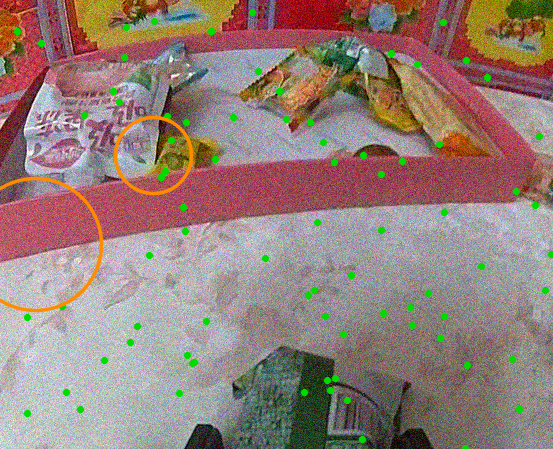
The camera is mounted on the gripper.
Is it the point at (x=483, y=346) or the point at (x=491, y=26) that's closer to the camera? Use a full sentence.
Between the point at (x=483, y=346) and the point at (x=491, y=26), the lens is nearest to the point at (x=483, y=346).
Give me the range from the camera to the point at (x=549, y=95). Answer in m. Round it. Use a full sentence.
The distance from the camera to the point at (x=549, y=95) is 0.36 m.
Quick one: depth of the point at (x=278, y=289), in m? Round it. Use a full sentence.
The point at (x=278, y=289) sits 0.16 m from the camera.
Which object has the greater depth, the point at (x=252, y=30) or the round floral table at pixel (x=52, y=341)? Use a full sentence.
Comparing how far the point at (x=252, y=30) and the round floral table at pixel (x=52, y=341) are from the camera, the farther is the point at (x=252, y=30).
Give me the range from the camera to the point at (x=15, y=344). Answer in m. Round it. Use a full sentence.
Relative to the camera, the point at (x=15, y=344) sits at a depth of 0.14 m.
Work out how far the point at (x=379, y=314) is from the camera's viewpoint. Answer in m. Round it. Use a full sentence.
The point at (x=379, y=314) sits 0.15 m from the camera.
